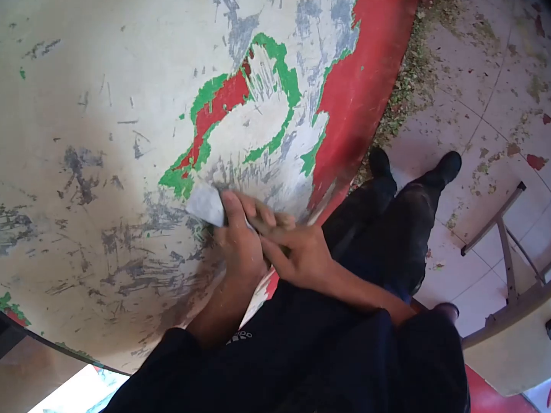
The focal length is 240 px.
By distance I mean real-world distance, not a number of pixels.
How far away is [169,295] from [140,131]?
0.893ft

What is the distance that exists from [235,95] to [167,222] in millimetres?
158

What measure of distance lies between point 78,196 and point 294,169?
0.401m

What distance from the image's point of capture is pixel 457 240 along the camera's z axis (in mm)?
1053

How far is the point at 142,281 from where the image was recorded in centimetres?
25.3

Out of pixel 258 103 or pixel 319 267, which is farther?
pixel 319 267

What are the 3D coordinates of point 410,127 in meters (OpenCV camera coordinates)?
(0.698, -0.416, 1.019)

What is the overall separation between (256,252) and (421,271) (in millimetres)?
465

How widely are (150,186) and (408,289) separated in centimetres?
52.8

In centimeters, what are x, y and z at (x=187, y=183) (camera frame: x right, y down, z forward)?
(-9.4, -2.6, 24.0)

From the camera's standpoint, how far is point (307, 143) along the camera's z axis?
457 mm

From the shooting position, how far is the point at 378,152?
1.187 m

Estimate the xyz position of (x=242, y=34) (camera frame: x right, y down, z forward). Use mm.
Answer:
(-27, -166, 180)

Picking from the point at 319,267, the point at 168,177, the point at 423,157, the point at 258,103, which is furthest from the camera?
the point at 423,157

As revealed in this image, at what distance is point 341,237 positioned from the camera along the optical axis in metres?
0.512

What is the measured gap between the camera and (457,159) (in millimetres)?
932

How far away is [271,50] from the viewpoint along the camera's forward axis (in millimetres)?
224

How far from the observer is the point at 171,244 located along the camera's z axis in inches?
10.70

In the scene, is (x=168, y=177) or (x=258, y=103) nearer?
(x=168, y=177)

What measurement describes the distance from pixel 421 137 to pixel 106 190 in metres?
1.276

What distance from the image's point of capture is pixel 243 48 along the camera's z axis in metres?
0.192

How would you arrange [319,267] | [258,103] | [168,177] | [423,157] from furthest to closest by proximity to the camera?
[423,157], [319,267], [258,103], [168,177]
